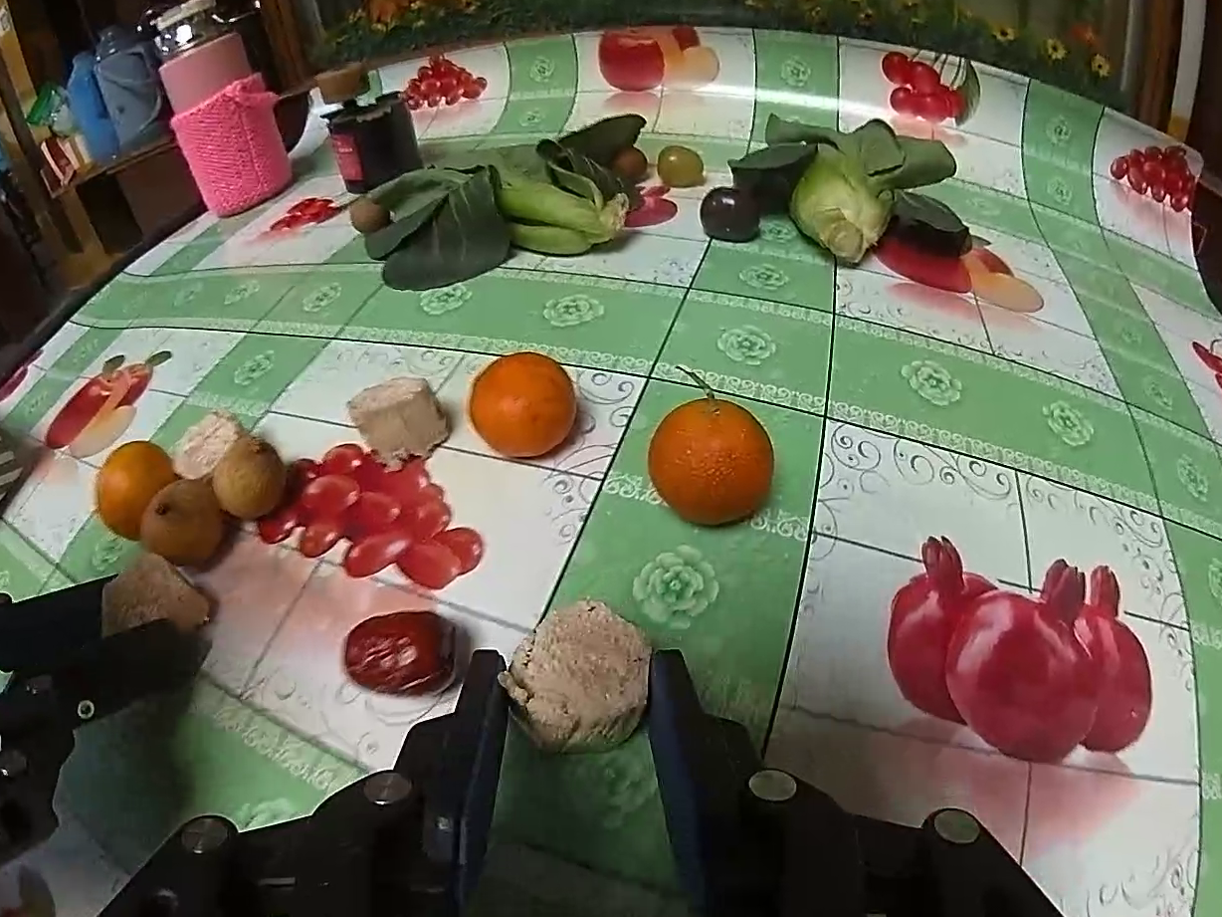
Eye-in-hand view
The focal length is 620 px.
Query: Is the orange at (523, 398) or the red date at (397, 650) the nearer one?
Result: the red date
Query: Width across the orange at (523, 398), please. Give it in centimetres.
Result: 3.1 centimetres
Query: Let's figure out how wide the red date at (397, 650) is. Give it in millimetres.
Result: 18 millimetres
